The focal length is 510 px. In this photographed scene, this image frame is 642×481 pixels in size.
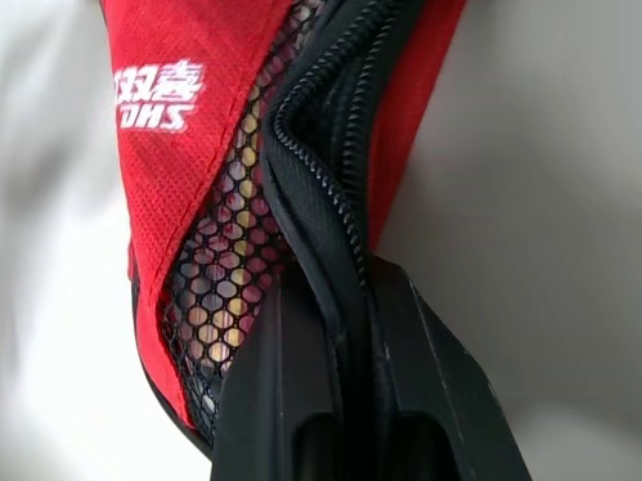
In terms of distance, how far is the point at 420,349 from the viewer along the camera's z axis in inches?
2.69

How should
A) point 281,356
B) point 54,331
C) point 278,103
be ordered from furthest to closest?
point 54,331, point 278,103, point 281,356

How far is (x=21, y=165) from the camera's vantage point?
0.299m

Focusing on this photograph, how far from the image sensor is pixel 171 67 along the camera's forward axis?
115 millimetres

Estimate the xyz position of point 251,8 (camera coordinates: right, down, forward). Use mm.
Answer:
(-16, -52, 111)

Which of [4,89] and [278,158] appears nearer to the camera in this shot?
[278,158]

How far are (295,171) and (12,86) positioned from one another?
1.068 feet

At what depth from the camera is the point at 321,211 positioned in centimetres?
7.8

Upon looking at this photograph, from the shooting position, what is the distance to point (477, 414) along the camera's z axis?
64mm

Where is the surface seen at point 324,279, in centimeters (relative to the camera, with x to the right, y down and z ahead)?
(0.0, 0.6, 7.4)

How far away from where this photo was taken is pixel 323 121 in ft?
0.294

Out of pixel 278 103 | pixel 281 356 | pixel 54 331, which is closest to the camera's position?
pixel 281 356

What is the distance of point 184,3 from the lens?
117 mm

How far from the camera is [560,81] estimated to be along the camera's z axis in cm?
10.2

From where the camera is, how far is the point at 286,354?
0.217ft

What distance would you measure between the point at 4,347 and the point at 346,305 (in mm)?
304

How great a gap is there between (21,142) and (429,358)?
32.1 centimetres

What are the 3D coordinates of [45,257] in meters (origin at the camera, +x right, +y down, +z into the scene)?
(-0.152, 0.010, 0.268)

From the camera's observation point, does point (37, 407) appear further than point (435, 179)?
Yes

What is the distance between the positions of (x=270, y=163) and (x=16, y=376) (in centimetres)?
27.5

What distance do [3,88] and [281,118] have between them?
33.2cm

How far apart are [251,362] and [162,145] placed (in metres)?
0.063

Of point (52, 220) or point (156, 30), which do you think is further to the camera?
point (52, 220)
